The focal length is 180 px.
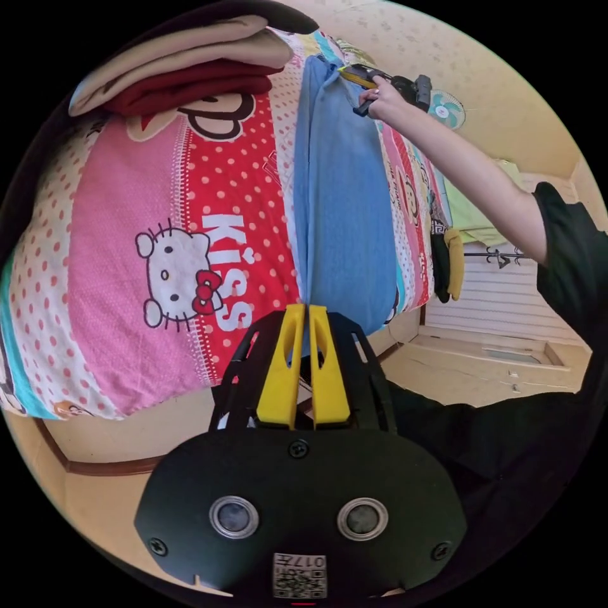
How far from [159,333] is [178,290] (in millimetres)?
40

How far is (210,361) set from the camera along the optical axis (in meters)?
0.153

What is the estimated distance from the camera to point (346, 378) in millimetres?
75

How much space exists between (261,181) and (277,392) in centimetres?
20.3

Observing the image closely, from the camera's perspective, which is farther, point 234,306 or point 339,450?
point 234,306

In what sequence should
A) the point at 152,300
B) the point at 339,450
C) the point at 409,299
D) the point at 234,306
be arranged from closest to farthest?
the point at 339,450
the point at 152,300
the point at 234,306
the point at 409,299

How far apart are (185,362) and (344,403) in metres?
0.147

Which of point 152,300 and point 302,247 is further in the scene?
point 302,247

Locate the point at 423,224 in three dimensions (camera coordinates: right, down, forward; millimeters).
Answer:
(484, -357, 603)

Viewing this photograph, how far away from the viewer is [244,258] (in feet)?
0.523

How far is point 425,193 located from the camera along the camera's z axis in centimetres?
65.2

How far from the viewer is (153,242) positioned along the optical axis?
0.354 feet

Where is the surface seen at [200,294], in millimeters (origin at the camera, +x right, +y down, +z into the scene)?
(-93, -13, 138)

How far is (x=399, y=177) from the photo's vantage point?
44.9cm

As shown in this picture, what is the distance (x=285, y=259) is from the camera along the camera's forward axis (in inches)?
7.39

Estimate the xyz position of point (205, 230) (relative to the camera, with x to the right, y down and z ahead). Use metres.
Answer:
(-0.091, -0.071, 0.135)

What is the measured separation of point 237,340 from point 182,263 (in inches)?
3.43

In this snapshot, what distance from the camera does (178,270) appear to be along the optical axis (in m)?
0.124

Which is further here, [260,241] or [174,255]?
[260,241]

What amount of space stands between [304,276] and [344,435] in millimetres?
169

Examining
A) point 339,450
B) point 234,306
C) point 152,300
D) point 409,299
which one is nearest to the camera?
point 339,450

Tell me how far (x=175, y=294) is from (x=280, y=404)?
0.127 metres

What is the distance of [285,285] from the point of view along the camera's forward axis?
18.9 centimetres
